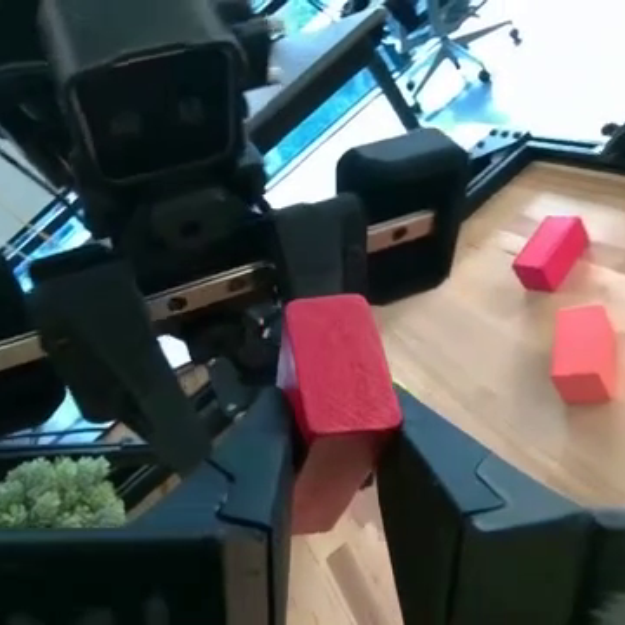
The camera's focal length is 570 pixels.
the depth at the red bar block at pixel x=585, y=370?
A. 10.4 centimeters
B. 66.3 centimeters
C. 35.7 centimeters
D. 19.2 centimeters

C

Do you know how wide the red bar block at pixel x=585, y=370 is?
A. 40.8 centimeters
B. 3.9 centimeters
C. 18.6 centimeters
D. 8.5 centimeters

B

